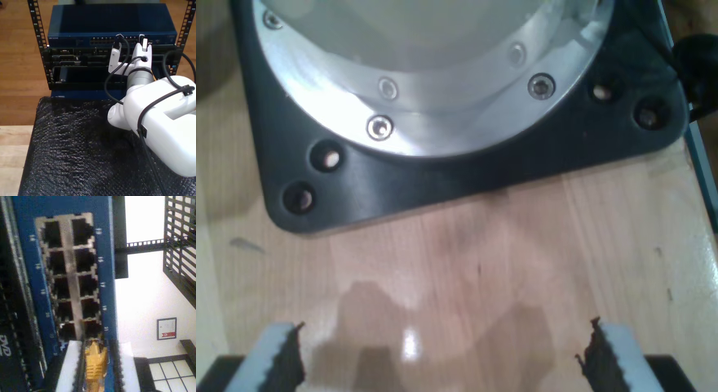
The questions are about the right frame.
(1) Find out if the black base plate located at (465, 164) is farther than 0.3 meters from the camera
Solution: No
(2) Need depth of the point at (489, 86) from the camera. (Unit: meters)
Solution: Depth: 0.155 meters.
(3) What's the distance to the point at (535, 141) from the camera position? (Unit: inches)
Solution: Approximately 6.5 inches.
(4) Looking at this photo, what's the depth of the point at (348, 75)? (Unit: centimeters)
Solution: It's 15.8 centimeters away.
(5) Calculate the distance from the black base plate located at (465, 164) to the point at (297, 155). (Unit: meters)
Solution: About 0.059 meters apart.
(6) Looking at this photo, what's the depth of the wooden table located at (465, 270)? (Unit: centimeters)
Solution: About 16.9 centimeters from the camera.
